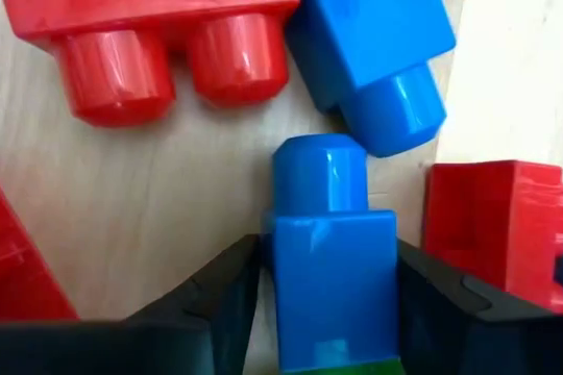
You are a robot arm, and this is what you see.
### The red block at (x=507, y=217), left or right of the fingertips, and how much? Measure in centimeters. Digits only. Count right as positive.
5.2

### What lateral and vertical jog brings the TCP onto the line toward the small blue block at (x=333, y=239)? Measure in centimeters. Digits only. Use signs: + is right and down.
(0.2, -1.6)

